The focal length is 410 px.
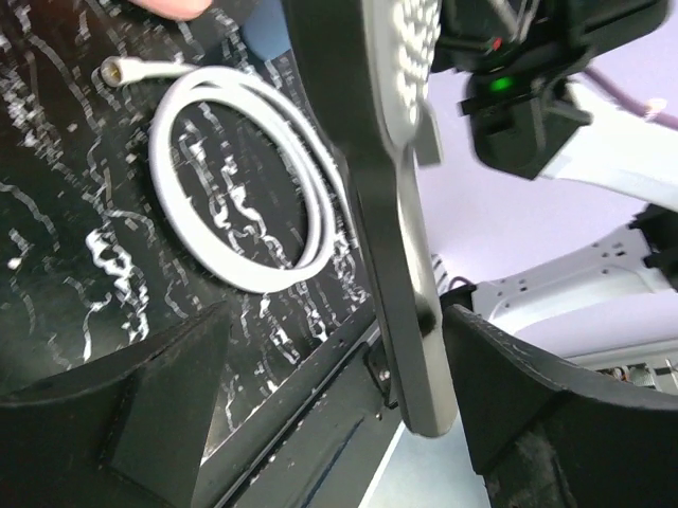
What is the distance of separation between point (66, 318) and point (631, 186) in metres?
0.426

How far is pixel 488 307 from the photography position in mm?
503

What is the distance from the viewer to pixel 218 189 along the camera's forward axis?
44.0 centimetres

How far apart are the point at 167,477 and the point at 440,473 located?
0.598 meters

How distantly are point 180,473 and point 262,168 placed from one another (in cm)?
44.3

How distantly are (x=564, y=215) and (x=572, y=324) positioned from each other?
0.714ft

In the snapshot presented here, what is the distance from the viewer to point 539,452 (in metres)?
0.085

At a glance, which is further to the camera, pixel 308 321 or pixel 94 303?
pixel 308 321

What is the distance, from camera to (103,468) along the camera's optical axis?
7.1cm

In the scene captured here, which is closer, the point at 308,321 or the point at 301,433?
the point at 301,433

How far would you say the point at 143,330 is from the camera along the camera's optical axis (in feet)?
1.066

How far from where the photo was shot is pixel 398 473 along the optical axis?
0.523m

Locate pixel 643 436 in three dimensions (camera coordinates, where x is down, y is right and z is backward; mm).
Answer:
(25, 42, -57)

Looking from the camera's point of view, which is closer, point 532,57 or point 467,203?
point 532,57

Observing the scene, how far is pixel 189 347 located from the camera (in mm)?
104

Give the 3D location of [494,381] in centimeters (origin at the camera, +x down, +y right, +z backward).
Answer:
(3.1, 3.8, -10.3)

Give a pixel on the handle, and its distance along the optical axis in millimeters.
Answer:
(394, 266), 143 millimeters

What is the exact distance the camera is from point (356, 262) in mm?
613
